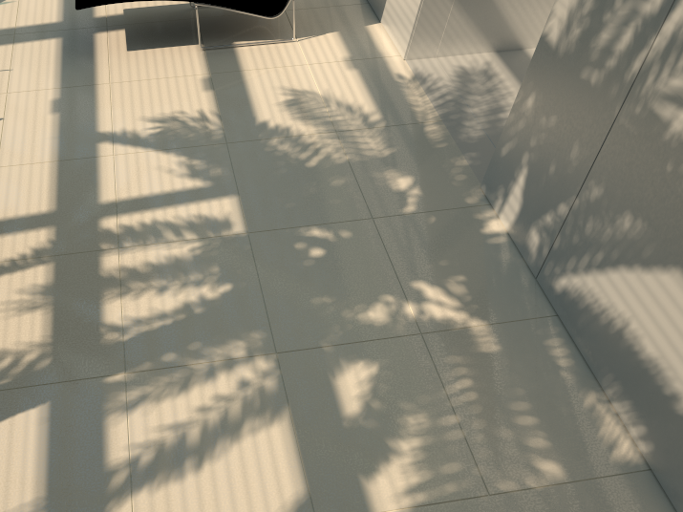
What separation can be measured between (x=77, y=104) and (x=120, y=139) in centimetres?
69

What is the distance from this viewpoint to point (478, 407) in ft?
13.9

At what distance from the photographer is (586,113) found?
4755 millimetres

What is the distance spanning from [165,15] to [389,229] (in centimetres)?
385

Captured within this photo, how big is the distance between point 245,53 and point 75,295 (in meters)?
3.31

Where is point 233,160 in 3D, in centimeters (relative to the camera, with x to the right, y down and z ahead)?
(-78, -67, 610)

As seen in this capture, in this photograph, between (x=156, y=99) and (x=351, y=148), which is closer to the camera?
(x=351, y=148)

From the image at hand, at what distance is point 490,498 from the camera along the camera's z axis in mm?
3785

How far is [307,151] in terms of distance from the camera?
20.4 feet

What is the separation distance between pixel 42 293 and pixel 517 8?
15.1 feet

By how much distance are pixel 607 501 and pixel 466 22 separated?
15.3 feet

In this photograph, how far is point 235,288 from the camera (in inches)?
195

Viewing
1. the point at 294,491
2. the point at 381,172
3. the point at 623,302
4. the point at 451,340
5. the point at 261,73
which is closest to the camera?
the point at 294,491

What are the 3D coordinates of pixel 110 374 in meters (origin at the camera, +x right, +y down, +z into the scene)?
(-1.24, 0.63, 4.36)

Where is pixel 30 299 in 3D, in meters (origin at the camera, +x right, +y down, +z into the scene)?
(-1.83, 0.25, 4.84)

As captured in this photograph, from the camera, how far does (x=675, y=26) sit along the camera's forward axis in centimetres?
415

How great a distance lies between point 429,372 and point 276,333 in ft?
2.89

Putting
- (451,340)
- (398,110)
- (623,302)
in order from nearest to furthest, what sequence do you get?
1. (623,302)
2. (451,340)
3. (398,110)

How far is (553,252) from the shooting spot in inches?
194

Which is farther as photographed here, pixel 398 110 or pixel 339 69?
pixel 339 69

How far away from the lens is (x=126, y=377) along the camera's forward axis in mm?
4345

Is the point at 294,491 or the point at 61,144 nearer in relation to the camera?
the point at 294,491

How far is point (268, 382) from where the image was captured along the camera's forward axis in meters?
4.34
